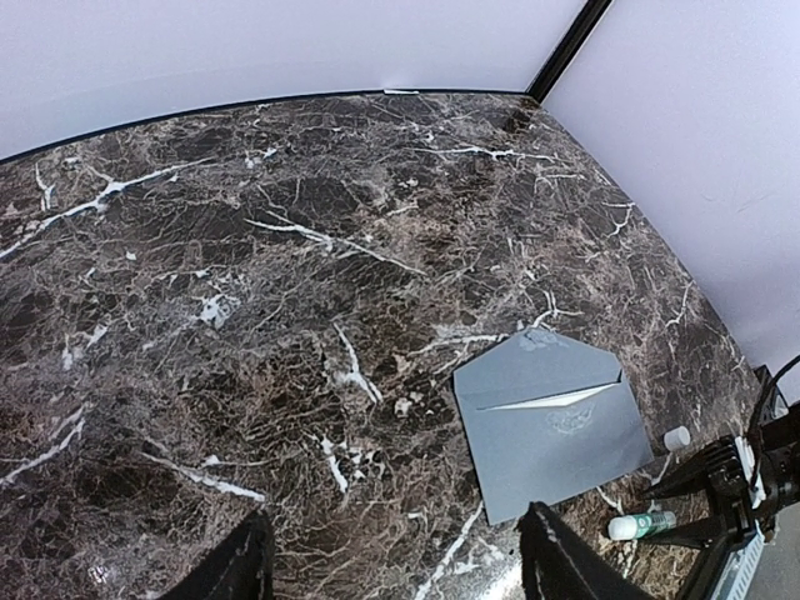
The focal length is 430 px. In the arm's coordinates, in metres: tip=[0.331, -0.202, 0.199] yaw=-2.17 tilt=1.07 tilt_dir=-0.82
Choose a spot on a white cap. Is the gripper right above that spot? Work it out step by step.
White cap: pixel (676, 438)
Going straight down, the gripper lands at: (291, 548)
Error right in the picture ≈ 0.392 m
Error up in the picture ≈ 0.084 m
Picture right, in the arm's axes = (cos(yaw), sin(yaw)) = (cos(-2.17), sin(-2.17)) = (-0.564, -0.826)
Picture up, in the arm's axes = (-sin(yaw), cos(yaw)) = (0.826, -0.564)
Move = error right · picture right + error up · picture up = 0.392 · (-0.564, -0.826) + 0.084 · (0.826, -0.564) = (-0.152, -0.371) m
Goal = tip + move = (0.331, -0.202) + (-0.152, -0.371) = (0.179, -0.573) m
Distance to move = √((-0.152)² + (-0.371)²) = 0.401 m
Lined up (within 0.02 m)? 0.401 ≥ 0.02, so no
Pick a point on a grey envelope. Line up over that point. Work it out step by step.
Grey envelope: pixel (551, 418)
Going straight down, the gripper lands at: (291, 548)
Error right in the picture ≈ 0.214 m
Error up in the picture ≈ 0.106 m
Picture right, in the arm's axes = (cos(yaw), sin(yaw)) = (cos(-2.17), sin(-2.17)) = (-0.564, -0.826)
Picture up, in the arm's axes = (-sin(yaw), cos(yaw)) = (0.826, -0.564)
Move = error right · picture right + error up · picture up = 0.214 · (-0.564, -0.826) + 0.106 · (0.826, -0.564) = (-0.033, -0.237) m
Goal = tip + move = (0.331, -0.202) + (-0.033, -0.237) = (0.298, -0.439) m
Distance to move = √((-0.033)² + (-0.237)²) = 0.239 m
Lined up to begin with (within 0.02 m)? 0.239 ≥ 0.02, so no
